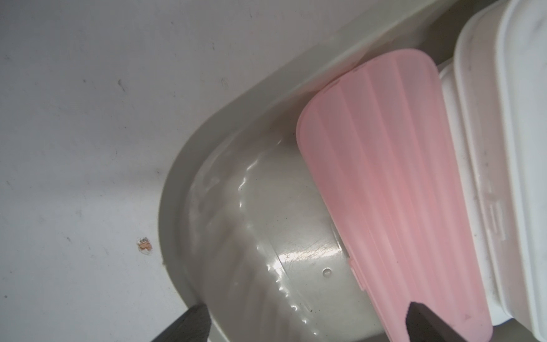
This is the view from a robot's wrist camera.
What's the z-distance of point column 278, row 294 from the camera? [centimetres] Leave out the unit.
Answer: 15.9
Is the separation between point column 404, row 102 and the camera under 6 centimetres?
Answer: no
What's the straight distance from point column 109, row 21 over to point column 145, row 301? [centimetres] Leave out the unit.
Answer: 17.7
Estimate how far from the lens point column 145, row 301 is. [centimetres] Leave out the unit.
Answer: 16.4
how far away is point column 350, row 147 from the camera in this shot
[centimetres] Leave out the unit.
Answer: 10.7
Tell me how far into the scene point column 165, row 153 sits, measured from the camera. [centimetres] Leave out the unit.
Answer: 14.2
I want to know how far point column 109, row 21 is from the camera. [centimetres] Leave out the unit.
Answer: 12.6
